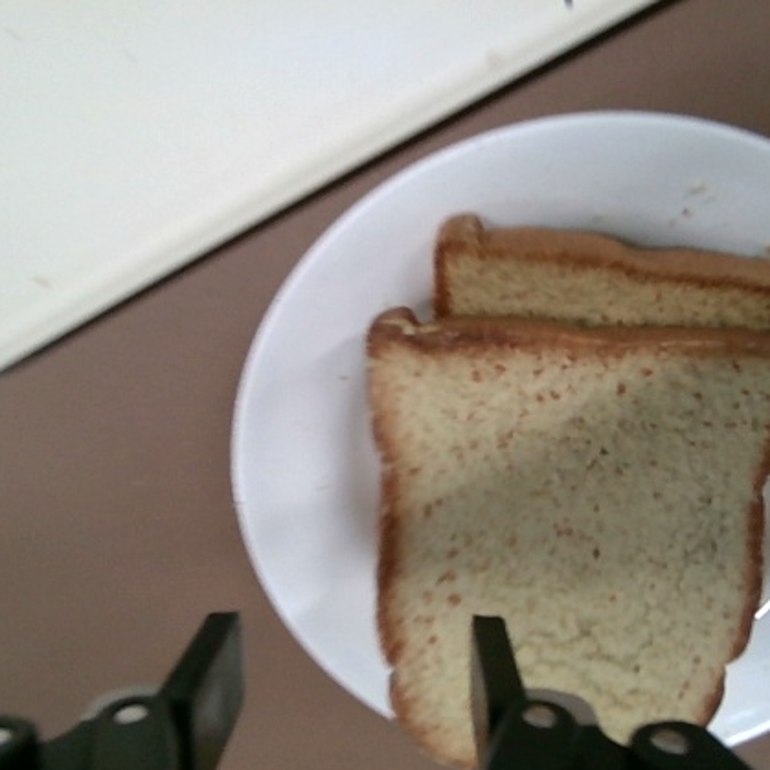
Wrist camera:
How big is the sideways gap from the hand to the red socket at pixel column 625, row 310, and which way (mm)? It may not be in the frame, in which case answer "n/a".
n/a
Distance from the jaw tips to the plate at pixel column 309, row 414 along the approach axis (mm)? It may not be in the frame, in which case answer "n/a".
72 millimetres
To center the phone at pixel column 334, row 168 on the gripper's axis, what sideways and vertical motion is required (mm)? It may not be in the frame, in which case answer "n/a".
n/a
